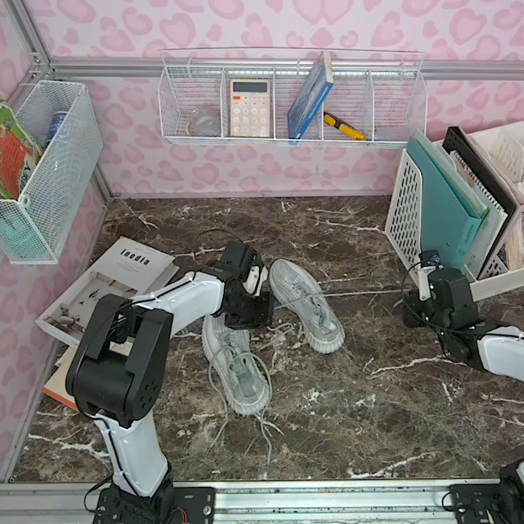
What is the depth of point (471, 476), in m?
0.785
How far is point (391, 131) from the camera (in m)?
1.015
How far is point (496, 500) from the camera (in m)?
0.742
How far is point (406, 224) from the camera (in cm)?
102.4
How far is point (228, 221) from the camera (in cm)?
118.4
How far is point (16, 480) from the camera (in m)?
0.792
